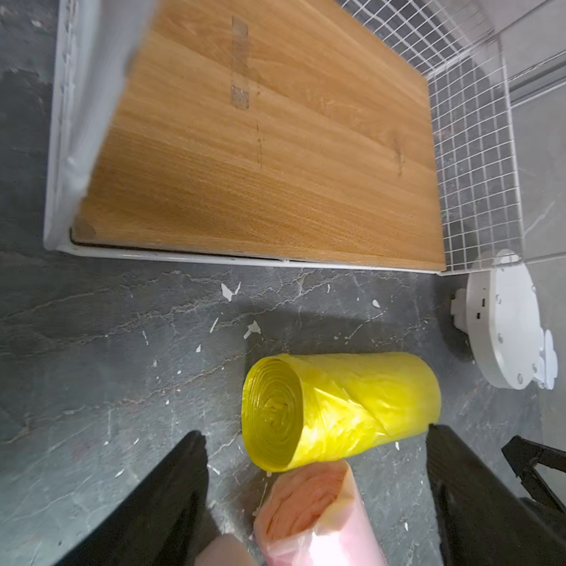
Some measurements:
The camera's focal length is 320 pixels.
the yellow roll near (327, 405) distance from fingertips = 4.5 centimeters
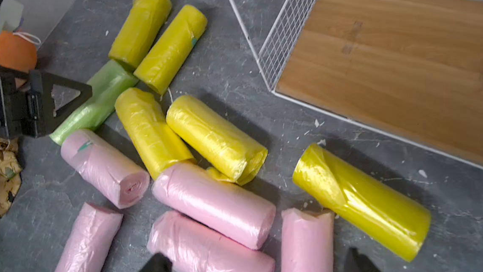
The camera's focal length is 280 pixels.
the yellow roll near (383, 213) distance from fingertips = 20.8 centimeters
